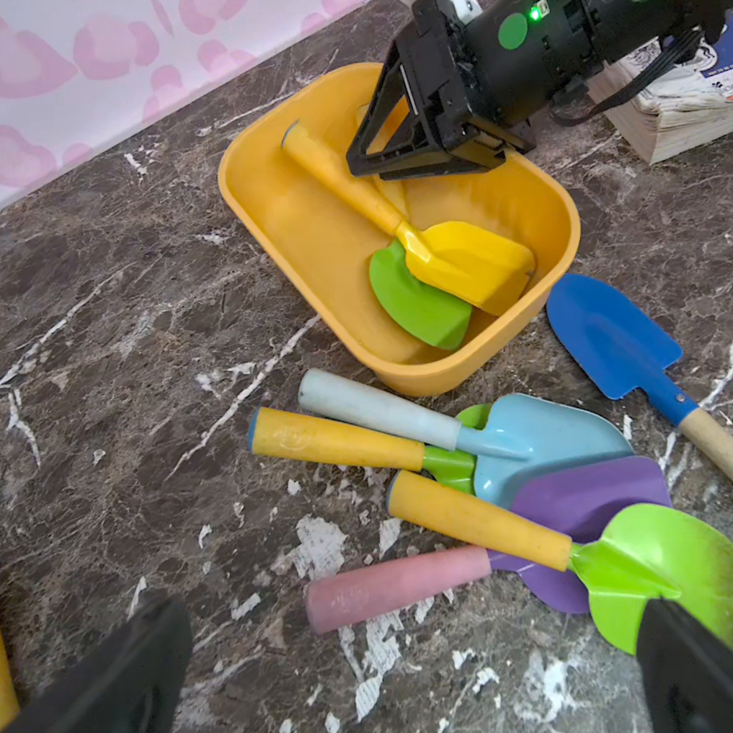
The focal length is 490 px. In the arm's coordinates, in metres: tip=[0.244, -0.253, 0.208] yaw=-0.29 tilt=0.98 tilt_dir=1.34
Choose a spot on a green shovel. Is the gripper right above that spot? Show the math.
Green shovel: pixel (659, 554)
Where the gripper would land: (440, 635)
Error right in the picture ≈ 0.112 m
Error up in the picture ≈ 0.032 m
Picture right, in the arm's axes = (cos(yaw), sin(yaw)) = (cos(-0.29), sin(-0.29)) = (0.958, -0.286)
Picture up, in the arm's axes = (-sin(yaw), cos(yaw)) = (0.286, 0.958)
Move = error right · picture right + error up · picture up = 0.112 · (0.958, -0.286) + 0.032 · (0.286, 0.958) = (0.116, -0.001) m
New position = tip + move = (0.244, -0.253) + (0.116, -0.001) = (0.360, -0.254) m
Length of the move = √(0.116² + (-0.001)²) = 0.116 m
Lined up (within 0.02 m)? 0.116 ≥ 0.02, so no
